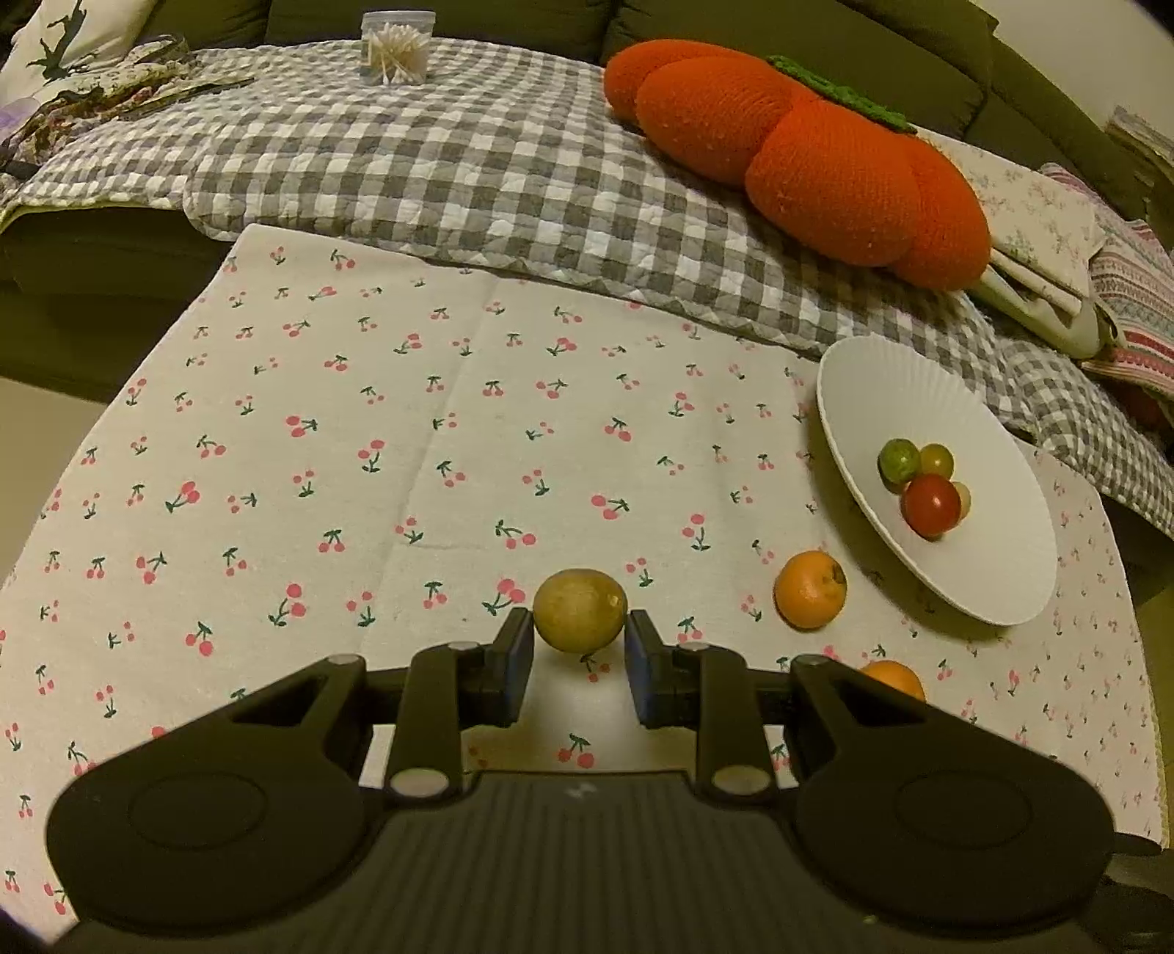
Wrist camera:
Which half of the picture would contain the part of the cherry-print cloth at (x=360, y=452), right or left, after a flip that keeps the top and bottom edges where they are? -> right
Starting at the camera, which would the arm touch after the shorter straight move, the red tomato at (x=931, y=505) or the olive-yellow fruit at (x=580, y=607)? -> the olive-yellow fruit
With the camera looking straight north, which compass direction, west or east, leads from the red tomato at (x=931, y=505) toward the olive-yellow fruit at (x=580, y=607)? -> west
Pulled directly away from the camera, would the olive-yellow fruit at (x=580, y=607) lead the way ahead of the red tomato at (x=931, y=505)? -> no
Suppose the picture is mirrored top-to-bottom. Is the olive-yellow fruit at (x=580, y=607) then to the right or left of the red tomato at (x=931, y=505)? -> left
